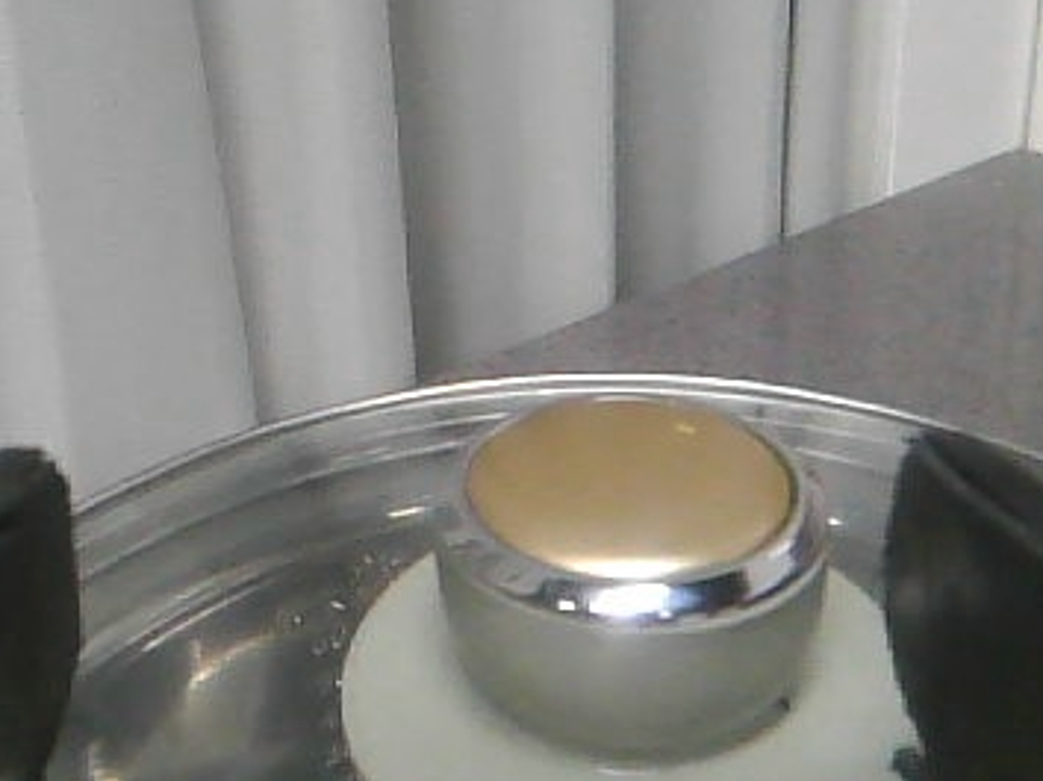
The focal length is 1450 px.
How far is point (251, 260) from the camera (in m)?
0.555
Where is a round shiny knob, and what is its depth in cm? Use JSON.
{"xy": [631, 543], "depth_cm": 16.1}
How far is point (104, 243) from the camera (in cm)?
48.5
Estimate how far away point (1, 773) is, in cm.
8.8
